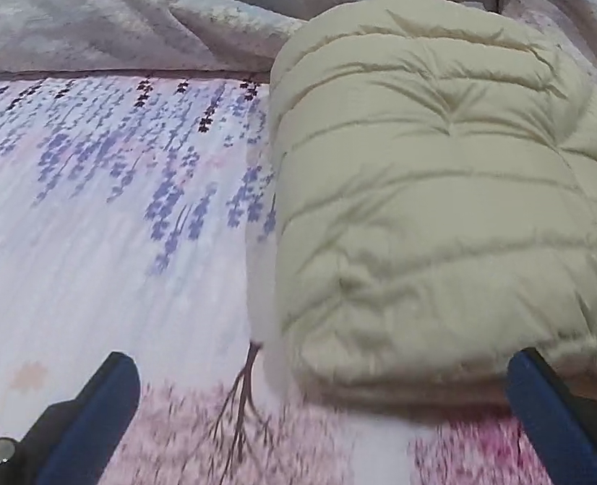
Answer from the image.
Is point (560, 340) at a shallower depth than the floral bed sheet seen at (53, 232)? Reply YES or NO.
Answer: YES
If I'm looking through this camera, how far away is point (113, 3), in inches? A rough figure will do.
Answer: ~14 in
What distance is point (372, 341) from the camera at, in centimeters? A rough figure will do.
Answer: ~19 cm
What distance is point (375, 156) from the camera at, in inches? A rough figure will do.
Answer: ~9 in
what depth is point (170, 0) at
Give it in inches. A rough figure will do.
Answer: ~14 in
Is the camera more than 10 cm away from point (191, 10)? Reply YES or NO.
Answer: YES
